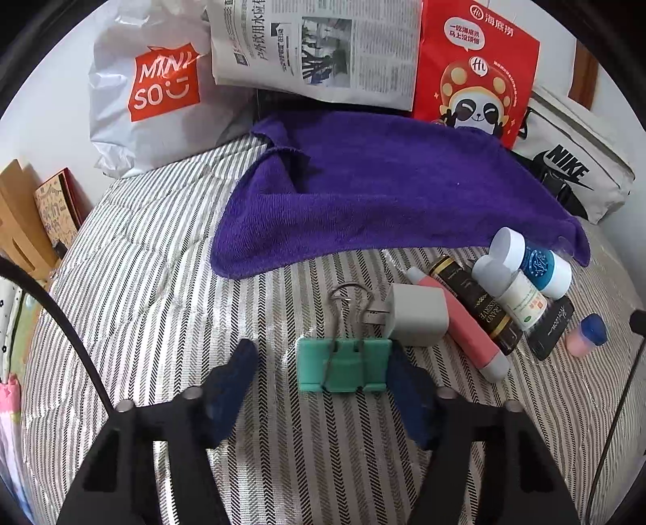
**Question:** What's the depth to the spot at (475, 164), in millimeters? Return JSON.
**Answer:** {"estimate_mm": 266}

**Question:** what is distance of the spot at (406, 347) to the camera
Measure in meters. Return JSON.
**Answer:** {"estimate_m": 0.124}

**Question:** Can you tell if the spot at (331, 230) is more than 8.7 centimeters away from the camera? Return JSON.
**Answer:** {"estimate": true}

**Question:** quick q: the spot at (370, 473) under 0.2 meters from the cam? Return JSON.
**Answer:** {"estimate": true}

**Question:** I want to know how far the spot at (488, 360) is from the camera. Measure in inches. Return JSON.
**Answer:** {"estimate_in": 4.2}

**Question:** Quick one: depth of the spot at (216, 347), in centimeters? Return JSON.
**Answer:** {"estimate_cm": 12.2}

